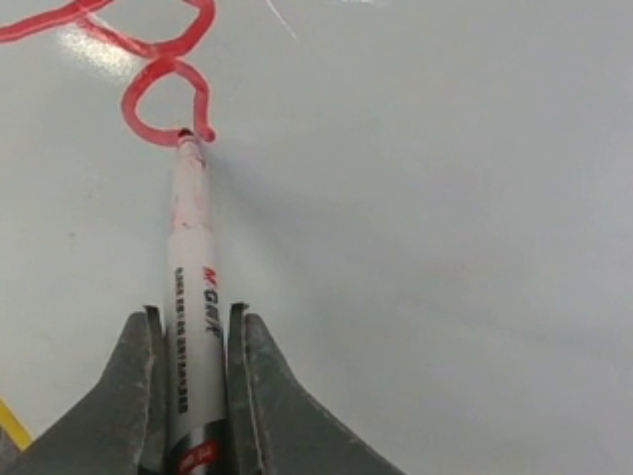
Is the surface at column 500, row 234 nearer to the camera than the surface at column 224, row 412, or the other way round?

The surface at column 224, row 412

How distant is the surface at column 224, row 412 from the surface at column 2, row 332 in centimetres?

14.3 cm

Could you check which is nearer to the camera, the surface at column 520, row 110 or the surface at column 2, row 332?

The surface at column 520, row 110

If I'm looking through this camera, how far away is the surface at column 404, row 148 in centimetres?

17.2 cm

The surface at column 616, row 366 is how far from the camera in centimetres?

18.3 cm

Tell me the distance from the camera to the surface at column 482, row 180. In centimetres, please.

17.1 cm

